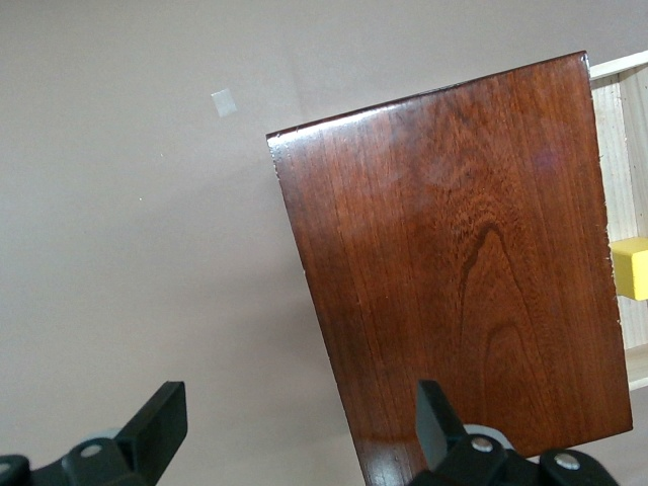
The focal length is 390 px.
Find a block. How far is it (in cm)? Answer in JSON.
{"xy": [633, 267], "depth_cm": 38.5}
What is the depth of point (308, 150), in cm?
30.6
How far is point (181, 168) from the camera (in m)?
0.508
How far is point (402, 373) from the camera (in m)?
0.344
